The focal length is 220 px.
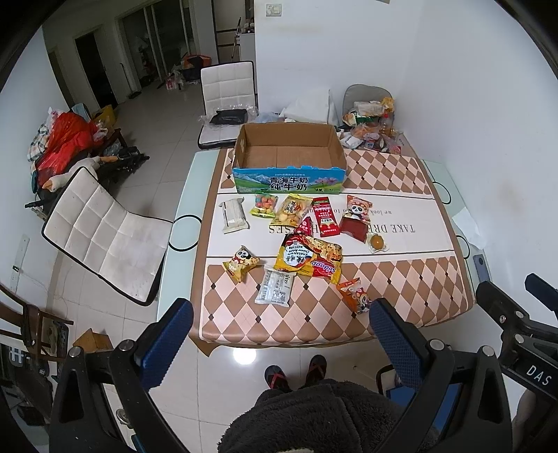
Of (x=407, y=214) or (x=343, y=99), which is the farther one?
(x=343, y=99)

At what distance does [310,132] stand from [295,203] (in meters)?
0.286

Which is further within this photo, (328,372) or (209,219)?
(328,372)

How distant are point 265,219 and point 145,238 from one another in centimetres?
65.0

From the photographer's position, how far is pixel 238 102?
1.350m

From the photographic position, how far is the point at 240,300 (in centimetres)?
52.0

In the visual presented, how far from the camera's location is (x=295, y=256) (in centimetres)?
54.8

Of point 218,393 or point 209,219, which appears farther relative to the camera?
point 218,393

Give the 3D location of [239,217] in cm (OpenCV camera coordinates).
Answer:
(-12.0, -5.5, 61.2)

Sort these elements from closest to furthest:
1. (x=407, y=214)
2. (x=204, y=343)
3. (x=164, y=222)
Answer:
1. (x=204, y=343)
2. (x=407, y=214)
3. (x=164, y=222)

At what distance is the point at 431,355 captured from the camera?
60 millimetres

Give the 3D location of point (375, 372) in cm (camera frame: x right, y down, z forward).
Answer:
(57.6, 82.1, 101.4)

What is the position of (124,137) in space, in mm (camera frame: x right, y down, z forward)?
(-2050, -1304, 2026)

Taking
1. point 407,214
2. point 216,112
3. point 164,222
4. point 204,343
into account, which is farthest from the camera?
point 216,112

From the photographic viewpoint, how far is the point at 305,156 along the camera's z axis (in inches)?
29.69

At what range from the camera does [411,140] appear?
41.24 inches

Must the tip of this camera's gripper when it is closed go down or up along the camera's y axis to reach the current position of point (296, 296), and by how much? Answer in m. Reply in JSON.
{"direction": "down", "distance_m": 0.117}

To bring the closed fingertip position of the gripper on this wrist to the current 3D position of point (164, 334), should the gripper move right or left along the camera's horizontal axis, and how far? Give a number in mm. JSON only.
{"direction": "left", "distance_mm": 52}

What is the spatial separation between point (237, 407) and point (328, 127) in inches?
56.31

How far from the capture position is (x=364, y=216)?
0.636 metres

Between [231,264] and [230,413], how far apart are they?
100.5 centimetres

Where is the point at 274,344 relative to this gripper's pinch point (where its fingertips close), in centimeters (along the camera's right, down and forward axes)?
(-1.6, 23.3, 35.7)

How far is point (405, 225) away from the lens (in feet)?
2.117

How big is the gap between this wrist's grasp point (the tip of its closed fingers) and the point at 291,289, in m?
0.420

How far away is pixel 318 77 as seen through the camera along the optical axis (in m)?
1.042

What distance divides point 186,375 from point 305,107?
70.26 inches

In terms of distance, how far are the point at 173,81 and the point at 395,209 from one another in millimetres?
3854
